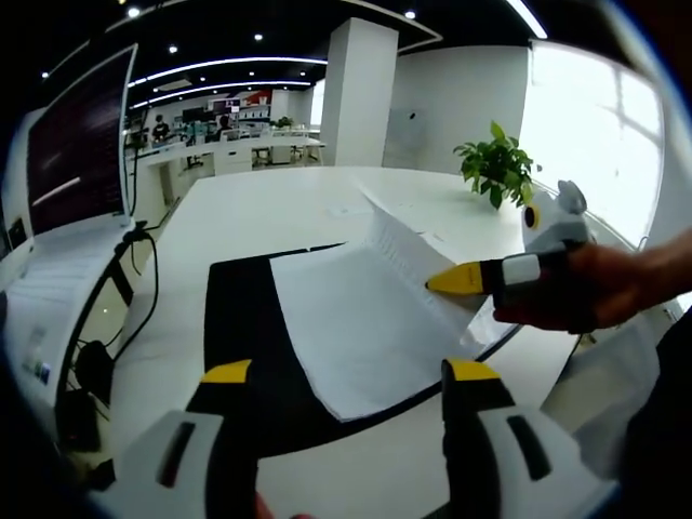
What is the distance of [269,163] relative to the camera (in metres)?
4.47

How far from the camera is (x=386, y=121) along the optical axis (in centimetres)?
270.0

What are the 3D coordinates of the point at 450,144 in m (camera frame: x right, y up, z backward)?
(1.336, 1.516, -2.509)

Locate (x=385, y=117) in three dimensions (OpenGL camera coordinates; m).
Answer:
(0.503, 1.941, -2.650)

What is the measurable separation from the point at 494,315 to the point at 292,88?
7.78m

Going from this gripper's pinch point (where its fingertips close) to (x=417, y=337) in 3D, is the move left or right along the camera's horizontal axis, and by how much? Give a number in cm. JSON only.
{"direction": "right", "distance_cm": 8.4}

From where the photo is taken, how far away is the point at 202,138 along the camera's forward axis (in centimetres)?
386.8

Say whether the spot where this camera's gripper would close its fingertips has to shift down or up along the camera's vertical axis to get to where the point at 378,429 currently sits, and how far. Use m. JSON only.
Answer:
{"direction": "down", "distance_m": 0.106}

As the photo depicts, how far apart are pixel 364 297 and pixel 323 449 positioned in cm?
21.2

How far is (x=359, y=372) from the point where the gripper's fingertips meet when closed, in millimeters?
128

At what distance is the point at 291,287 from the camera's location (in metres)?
0.33

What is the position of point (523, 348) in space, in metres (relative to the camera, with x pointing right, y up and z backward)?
(0.271, -0.137, -0.255)

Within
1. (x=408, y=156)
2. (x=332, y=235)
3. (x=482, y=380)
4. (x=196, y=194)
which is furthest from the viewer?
(x=408, y=156)

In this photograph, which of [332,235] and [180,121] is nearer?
[332,235]

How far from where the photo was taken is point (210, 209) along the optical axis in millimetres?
562

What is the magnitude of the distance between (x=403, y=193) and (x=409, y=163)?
280.6 centimetres

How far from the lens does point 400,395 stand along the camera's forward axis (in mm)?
204

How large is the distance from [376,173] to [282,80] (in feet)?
21.61

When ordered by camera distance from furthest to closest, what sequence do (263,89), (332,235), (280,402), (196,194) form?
(263,89)
(196,194)
(332,235)
(280,402)

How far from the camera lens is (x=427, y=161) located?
2920 mm

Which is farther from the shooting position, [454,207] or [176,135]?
[176,135]

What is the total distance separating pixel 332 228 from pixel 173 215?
18.90 inches

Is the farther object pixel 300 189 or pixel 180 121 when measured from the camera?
pixel 180 121

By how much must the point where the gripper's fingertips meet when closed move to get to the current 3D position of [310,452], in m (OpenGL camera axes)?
(-0.038, -0.117, -0.035)

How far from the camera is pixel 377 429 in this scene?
175mm

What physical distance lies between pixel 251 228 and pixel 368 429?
45.0 centimetres

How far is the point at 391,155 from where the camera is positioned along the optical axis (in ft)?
11.41
